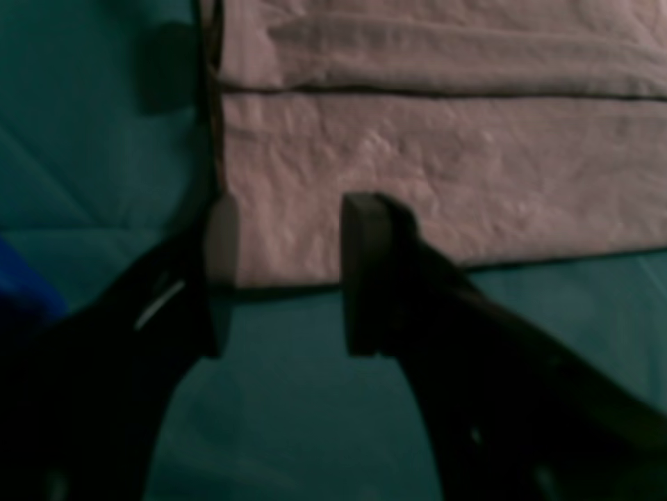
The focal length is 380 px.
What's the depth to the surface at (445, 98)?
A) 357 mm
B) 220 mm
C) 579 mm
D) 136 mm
B
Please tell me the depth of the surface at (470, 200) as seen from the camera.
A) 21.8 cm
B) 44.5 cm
A
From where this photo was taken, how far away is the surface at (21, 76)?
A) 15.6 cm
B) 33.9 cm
A
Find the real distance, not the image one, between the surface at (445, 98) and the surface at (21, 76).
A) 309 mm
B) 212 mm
B
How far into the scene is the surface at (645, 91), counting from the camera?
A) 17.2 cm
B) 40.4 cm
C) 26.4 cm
C
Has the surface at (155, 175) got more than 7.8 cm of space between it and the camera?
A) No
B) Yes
B
